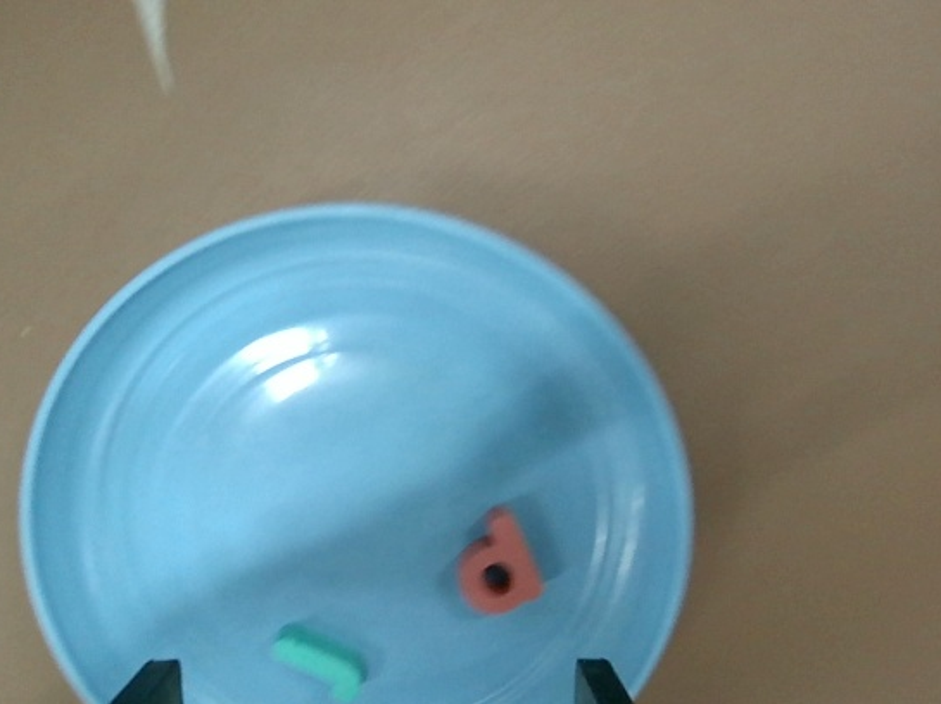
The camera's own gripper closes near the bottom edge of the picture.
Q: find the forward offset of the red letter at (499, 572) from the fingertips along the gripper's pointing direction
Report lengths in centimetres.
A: ~5.5 cm
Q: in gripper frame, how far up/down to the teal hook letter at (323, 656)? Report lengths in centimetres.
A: Down by 2.0 cm
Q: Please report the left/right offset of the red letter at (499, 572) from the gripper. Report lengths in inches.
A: Right by 1.4 in
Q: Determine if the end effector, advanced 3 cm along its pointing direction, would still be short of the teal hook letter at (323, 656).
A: Yes
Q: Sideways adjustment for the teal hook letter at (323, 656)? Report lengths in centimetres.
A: Left by 2.3 cm
